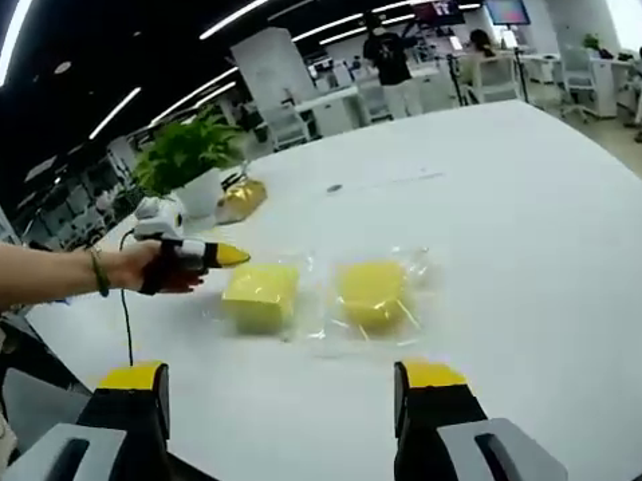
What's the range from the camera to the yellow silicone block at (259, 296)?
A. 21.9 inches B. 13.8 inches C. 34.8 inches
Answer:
B.
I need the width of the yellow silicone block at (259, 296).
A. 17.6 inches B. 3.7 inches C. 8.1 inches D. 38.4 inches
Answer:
B.
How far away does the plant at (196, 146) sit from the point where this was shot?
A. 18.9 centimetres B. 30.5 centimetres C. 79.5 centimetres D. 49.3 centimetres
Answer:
C.
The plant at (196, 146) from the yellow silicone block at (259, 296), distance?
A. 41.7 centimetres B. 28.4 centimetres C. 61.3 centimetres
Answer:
C.
